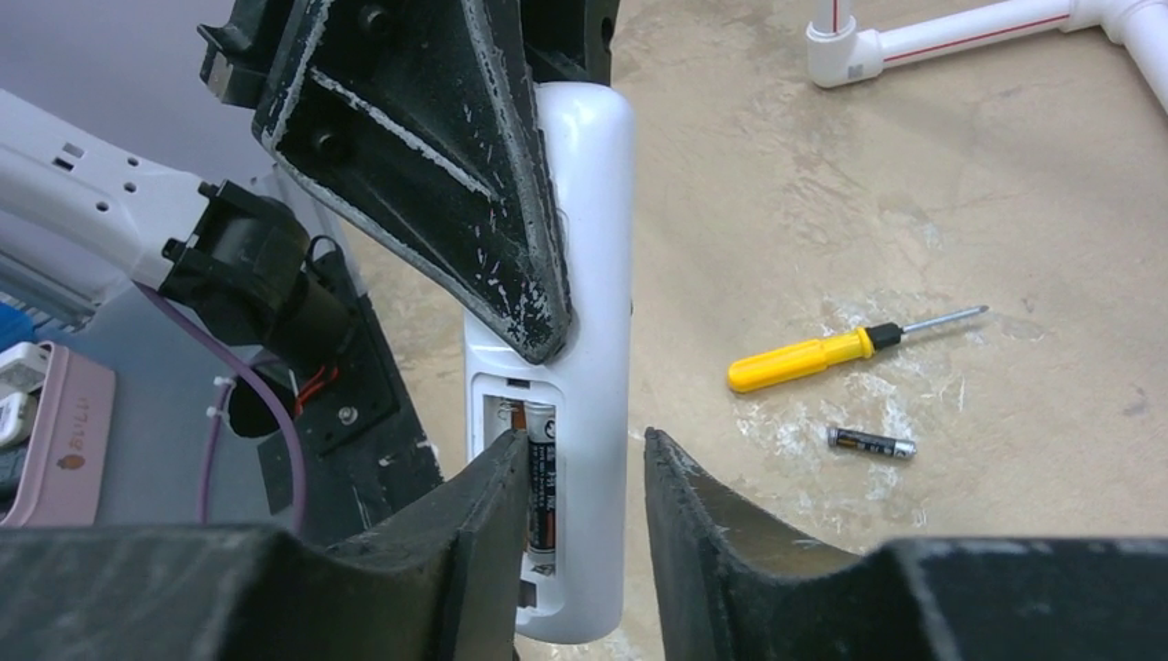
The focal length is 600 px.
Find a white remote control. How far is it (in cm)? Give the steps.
Position in the image: (594, 276)
Opposite edges: (466, 360), (628, 365)
Span in pixels = √((628 - 466)² + (365 - 360)²) = 162 px
Actual span ≈ 4.0 cm
Distance from the camera = focal length · actual span / span in pixels = 600 · 4.0 / 162 = 14.8 cm
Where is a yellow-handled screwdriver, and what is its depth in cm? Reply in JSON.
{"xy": [813, 358], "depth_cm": 33.9}
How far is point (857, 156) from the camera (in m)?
0.421
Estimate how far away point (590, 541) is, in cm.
14.8
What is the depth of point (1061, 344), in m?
0.316
